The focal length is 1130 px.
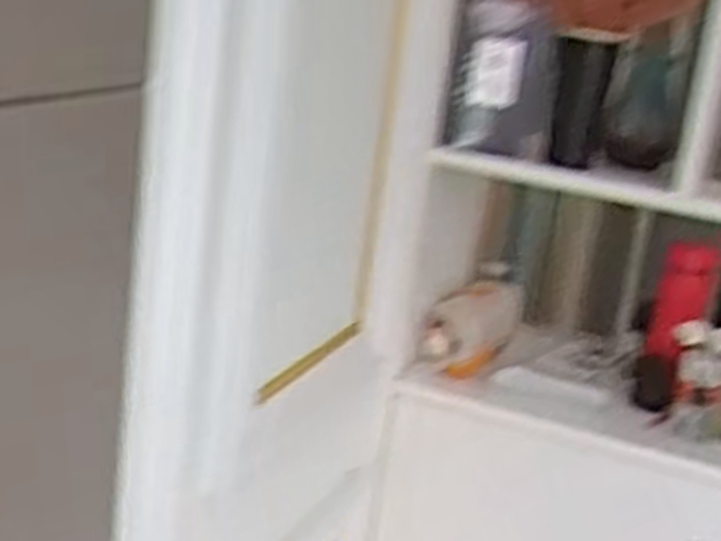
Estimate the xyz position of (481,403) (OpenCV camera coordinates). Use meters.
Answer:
(0.163, 0.179, 1.534)

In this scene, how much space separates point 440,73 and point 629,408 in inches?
21.46

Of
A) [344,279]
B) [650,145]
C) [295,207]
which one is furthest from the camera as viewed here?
[650,145]

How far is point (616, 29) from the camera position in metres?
1.355

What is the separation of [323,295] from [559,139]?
0.382m

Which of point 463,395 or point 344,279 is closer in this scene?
point 344,279

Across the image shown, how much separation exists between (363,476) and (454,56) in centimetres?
54.7

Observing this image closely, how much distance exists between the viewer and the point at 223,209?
3.052 feet

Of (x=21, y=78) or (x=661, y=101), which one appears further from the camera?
(x=661, y=101)

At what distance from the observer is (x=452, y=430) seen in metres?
1.585

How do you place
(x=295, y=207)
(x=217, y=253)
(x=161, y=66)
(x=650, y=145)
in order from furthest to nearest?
(x=650, y=145) → (x=295, y=207) → (x=217, y=253) → (x=161, y=66)

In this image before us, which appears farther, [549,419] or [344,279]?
[549,419]

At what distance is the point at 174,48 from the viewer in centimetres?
80.7

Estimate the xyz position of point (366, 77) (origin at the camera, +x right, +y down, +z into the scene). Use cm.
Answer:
(0.7, -21.0, 122.6)

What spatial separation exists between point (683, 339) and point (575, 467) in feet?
0.709

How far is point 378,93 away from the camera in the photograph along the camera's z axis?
125.6 centimetres

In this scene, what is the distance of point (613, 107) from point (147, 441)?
852 mm

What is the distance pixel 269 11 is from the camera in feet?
2.946

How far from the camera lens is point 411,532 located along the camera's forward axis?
168.8cm

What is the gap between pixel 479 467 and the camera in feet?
5.214

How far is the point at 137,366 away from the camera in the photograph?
859 millimetres

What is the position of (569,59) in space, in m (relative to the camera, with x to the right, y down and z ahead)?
(0.263, -0.266, 1.433)

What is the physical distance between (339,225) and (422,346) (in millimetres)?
347
